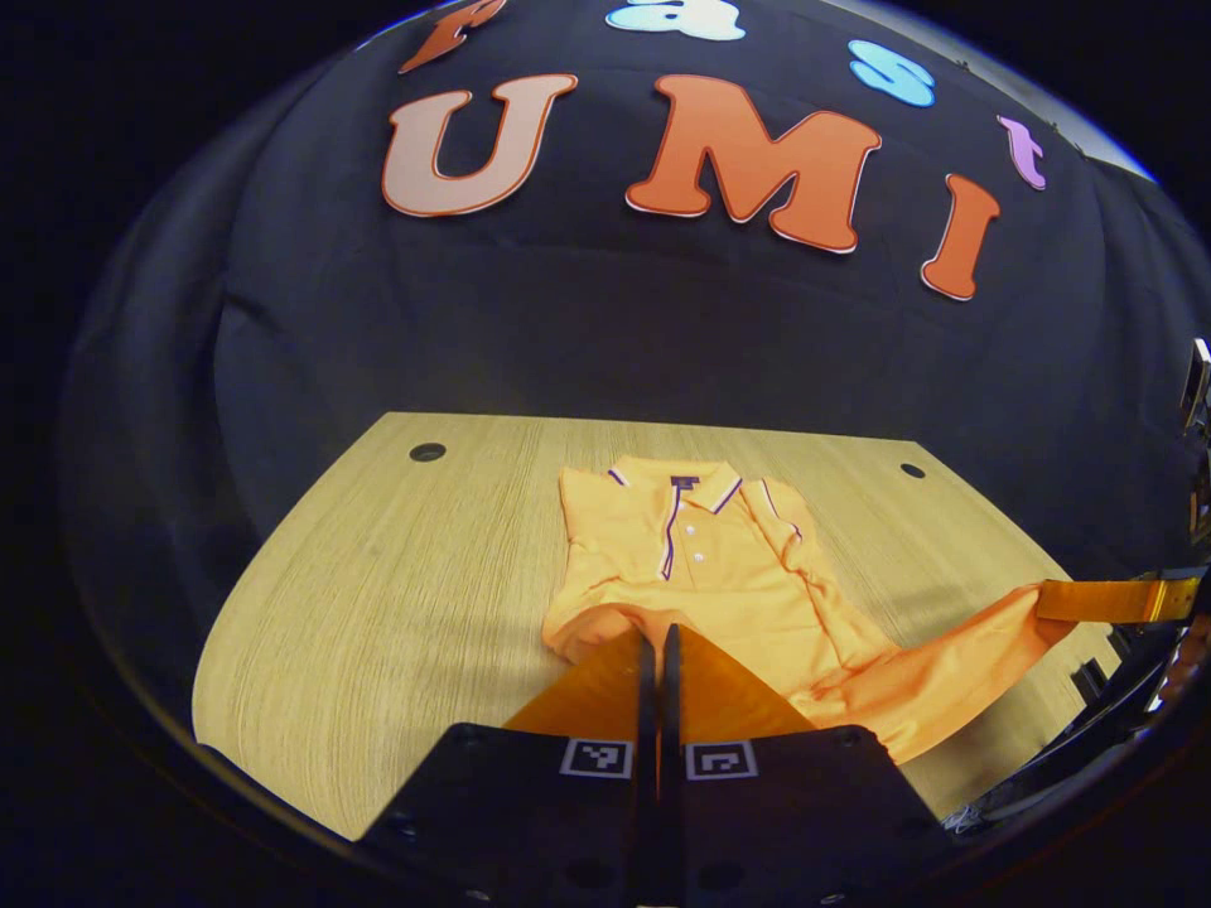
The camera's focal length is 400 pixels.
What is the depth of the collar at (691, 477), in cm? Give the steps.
True size: about 15.3 cm
Edges: (627, 456), (734, 492)
Size in pixels = sqrt((734 - 627)^2 + (492 - 456)^2) = 113 px
Distance from the camera = focal length * true size / size in pixels = 400 * 15.3 / 113 = 54.2 cm
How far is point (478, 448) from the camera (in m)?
0.559
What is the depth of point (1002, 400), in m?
0.714
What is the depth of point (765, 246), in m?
0.512
